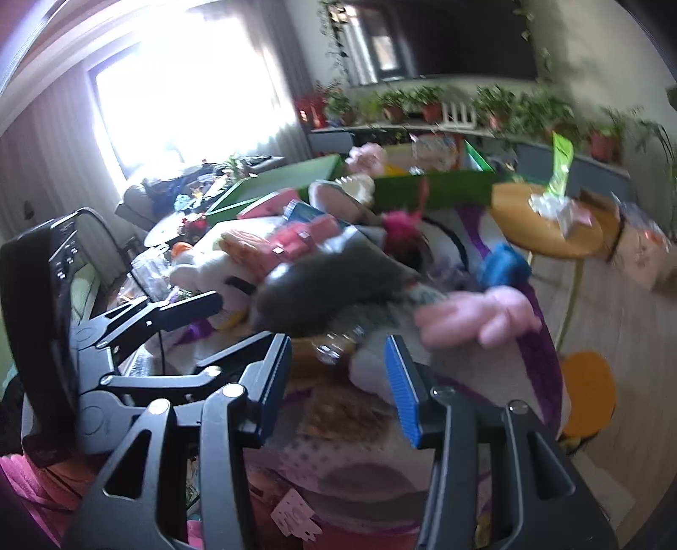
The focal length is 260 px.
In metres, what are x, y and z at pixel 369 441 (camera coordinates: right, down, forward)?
(0.023, 0.130, 0.173)

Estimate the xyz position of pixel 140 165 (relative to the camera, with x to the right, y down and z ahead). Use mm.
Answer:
(-1964, -1086, 1822)

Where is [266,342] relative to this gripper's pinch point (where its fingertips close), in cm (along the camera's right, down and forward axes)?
(-5.0, 0.8, 3.6)

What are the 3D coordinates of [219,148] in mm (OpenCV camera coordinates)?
(-1235, -1301, 2235)

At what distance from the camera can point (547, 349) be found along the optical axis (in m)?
0.178

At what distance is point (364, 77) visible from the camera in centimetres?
169.1

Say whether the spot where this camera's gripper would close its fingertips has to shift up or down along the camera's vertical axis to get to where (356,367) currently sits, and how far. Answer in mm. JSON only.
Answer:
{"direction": "down", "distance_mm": 34}

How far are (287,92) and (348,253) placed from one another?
2760 millimetres

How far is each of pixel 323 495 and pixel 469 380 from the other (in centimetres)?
17.8

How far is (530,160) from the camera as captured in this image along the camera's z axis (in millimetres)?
984

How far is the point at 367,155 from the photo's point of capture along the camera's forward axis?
0.476m

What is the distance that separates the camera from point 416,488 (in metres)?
0.147

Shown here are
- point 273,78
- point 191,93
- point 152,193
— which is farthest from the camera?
point 273,78

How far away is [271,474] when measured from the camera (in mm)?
221

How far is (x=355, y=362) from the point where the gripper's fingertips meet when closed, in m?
0.070

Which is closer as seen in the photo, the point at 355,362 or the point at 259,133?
the point at 355,362

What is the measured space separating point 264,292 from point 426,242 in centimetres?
23.3

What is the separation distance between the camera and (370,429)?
0.588 feet

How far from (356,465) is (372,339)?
0.105 meters

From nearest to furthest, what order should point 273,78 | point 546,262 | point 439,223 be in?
point 439,223
point 546,262
point 273,78

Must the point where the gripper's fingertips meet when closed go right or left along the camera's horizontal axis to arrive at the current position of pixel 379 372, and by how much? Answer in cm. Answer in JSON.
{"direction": "right", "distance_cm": 2.8}

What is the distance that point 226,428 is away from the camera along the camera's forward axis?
0.063m

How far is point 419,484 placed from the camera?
5.78 inches

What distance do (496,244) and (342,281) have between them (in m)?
0.231

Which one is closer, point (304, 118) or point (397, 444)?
point (397, 444)

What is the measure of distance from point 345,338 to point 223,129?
2.762m
